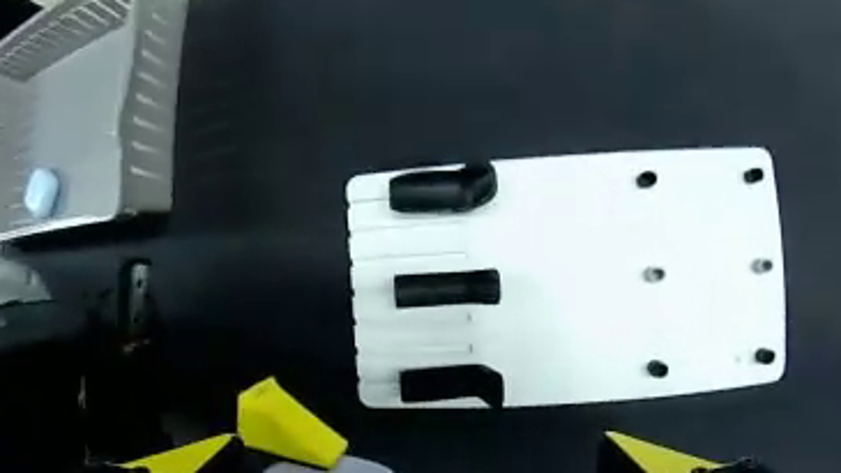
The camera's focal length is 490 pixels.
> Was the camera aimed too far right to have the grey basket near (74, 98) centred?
Yes.
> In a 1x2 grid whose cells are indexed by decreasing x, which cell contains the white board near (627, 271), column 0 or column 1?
Column 0.
